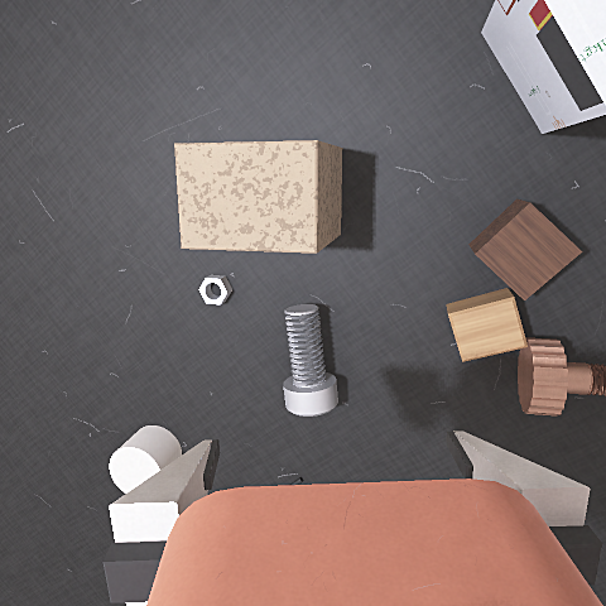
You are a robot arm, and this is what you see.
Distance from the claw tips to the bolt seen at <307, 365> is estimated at 12.7cm.
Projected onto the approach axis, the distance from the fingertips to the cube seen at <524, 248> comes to 9.1cm.
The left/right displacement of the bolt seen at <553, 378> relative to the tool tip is 11.1cm to the right.
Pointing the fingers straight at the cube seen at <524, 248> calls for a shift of 9.4cm to the right and 4.1cm up.
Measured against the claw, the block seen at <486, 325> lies right.
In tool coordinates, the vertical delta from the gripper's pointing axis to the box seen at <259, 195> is 6.5cm up.
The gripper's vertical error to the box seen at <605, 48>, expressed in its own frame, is 11.2cm up.
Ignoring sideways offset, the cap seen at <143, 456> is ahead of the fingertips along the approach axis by 14.2cm.
